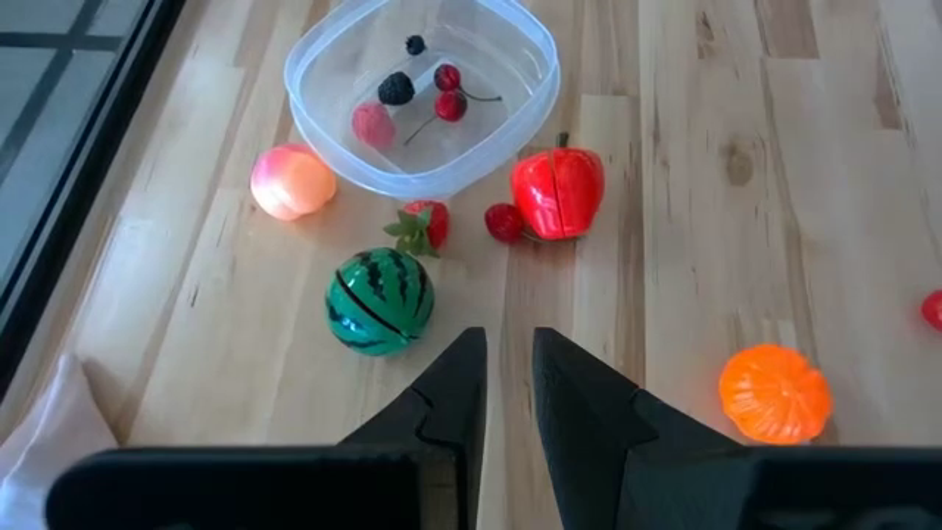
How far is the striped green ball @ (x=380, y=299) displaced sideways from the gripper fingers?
left: 6.0 centimetres

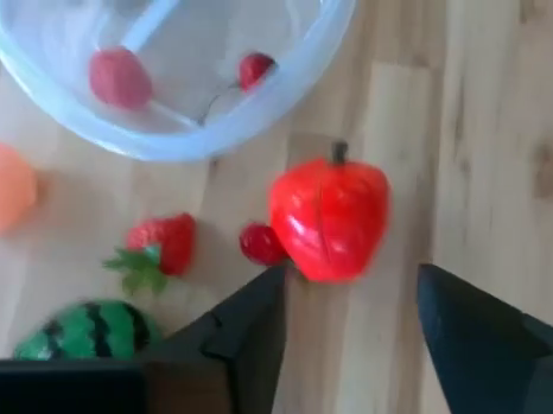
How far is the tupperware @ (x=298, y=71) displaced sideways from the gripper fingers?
left: 2.7 centimetres

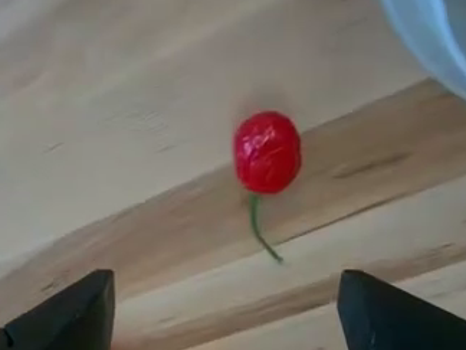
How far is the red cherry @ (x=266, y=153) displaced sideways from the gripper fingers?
right: 1.2 centimetres

